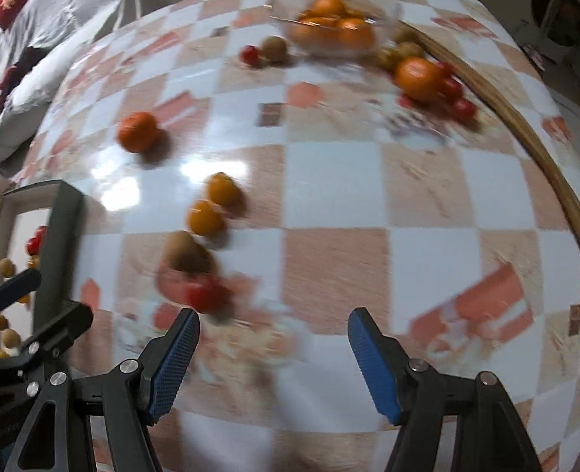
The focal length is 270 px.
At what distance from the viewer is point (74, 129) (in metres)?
0.243

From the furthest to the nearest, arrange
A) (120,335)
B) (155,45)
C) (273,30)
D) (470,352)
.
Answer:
(155,45) > (273,30) > (120,335) > (470,352)

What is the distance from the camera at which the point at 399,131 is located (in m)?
0.170

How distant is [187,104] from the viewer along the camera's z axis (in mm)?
209

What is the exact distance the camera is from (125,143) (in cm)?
17.8

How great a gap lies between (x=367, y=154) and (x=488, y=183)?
3.77 inches

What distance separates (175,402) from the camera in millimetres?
141

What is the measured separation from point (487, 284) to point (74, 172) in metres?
0.390

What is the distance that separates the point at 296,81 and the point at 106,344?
267mm

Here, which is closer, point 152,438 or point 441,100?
point 152,438

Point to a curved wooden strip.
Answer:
(554, 184)

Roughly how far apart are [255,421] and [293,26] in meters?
0.283

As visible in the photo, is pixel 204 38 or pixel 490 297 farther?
pixel 204 38

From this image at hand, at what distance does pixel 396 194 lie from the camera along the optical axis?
0.159 meters

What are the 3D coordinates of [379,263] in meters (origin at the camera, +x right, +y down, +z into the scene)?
(0.053, 0.016, 0.149)

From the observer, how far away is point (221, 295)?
0.152m

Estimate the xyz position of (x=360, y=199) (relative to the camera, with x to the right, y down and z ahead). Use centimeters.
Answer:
(4.5, -2.3, 16.1)

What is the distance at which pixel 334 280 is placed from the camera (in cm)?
15.1
